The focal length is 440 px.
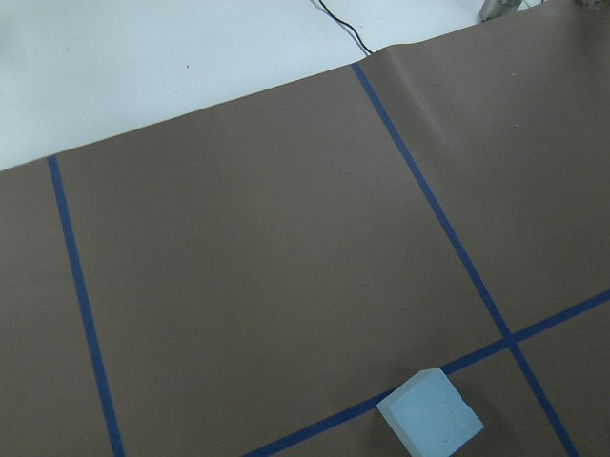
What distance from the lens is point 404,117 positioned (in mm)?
561

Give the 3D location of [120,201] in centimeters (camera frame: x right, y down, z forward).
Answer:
(-21.1, -3.3, 50.6)

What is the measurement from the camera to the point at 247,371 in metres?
0.445

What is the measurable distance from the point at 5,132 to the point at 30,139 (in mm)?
35

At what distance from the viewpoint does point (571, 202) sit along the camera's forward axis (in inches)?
20.85

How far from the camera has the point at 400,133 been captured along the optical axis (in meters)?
0.552

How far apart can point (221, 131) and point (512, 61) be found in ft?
1.329

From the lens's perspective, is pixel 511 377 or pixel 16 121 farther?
pixel 16 121

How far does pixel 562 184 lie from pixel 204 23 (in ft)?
1.743

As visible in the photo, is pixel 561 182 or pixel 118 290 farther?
pixel 561 182

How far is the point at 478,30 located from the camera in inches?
24.40

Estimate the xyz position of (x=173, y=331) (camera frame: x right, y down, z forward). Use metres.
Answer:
(-0.135, 0.105, 0.456)

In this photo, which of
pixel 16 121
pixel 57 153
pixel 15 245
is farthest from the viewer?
pixel 16 121

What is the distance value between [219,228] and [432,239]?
0.241m

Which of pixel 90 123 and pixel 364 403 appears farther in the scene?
pixel 90 123

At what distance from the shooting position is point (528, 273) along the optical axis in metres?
0.495

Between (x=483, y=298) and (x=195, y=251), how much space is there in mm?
319

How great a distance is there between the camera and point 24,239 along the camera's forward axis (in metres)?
0.486

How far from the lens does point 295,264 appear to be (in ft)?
1.598

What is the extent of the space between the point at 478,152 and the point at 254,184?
0.280 metres

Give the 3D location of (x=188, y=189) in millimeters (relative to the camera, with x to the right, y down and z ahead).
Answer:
(-136, -47, 515)

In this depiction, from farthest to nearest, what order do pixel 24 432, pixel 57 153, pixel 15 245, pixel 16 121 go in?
pixel 16 121, pixel 57 153, pixel 15 245, pixel 24 432

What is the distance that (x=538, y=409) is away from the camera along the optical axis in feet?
1.455
